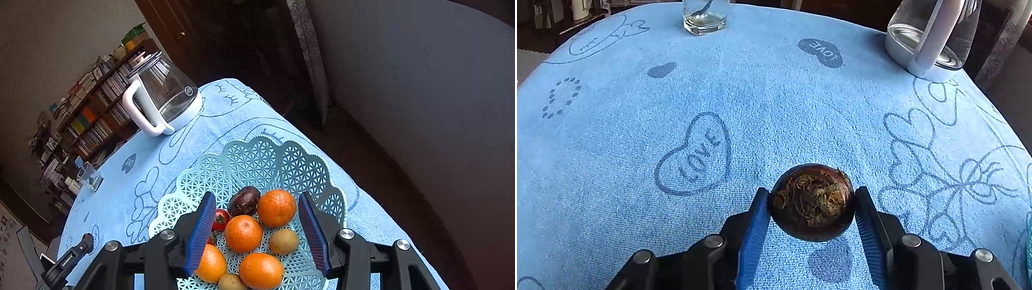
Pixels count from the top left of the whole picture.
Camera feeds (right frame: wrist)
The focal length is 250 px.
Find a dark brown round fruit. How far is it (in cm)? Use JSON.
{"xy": [813, 207], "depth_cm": 10.6}
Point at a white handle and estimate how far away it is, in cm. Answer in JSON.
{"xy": [937, 28], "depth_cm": 27.8}
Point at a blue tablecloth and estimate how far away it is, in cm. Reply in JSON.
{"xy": [774, 105], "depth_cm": 23.7}
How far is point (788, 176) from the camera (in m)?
0.117
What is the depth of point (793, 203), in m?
0.108
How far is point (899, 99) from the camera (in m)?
0.301
